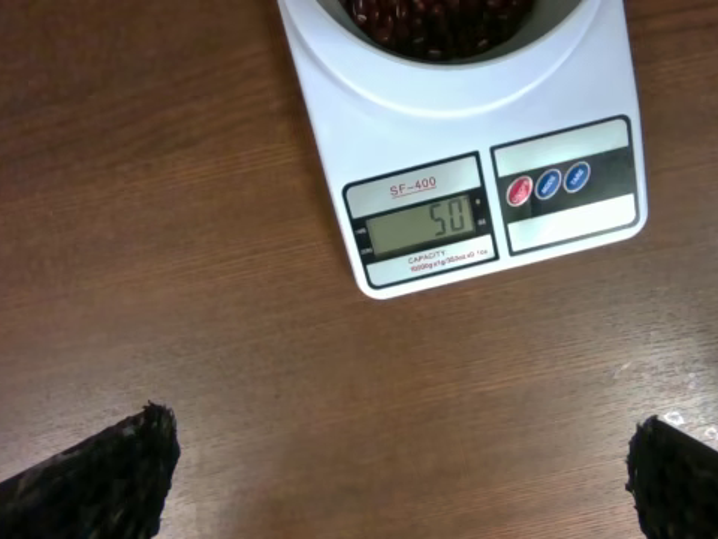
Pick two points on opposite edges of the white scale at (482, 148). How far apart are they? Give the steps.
Real size ≈ 15.1 cm
Edge pixels: (321, 152), (632, 77)
Size in the image = √((632 − 321)² + (152 − 77)²) = 320 px
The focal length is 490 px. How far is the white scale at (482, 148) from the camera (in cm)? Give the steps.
Distance from the camera = focal length × real size / size in the image = 490 × 15.1 / 320 = 23.1 cm
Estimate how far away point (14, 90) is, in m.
0.245
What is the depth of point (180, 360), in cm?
27.3
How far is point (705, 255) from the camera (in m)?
0.267
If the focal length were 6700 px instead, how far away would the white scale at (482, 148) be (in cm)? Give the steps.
Distance from the camera = focal length × real size / size in the image = 6700 × 15.1 / 320 = 316.2 cm
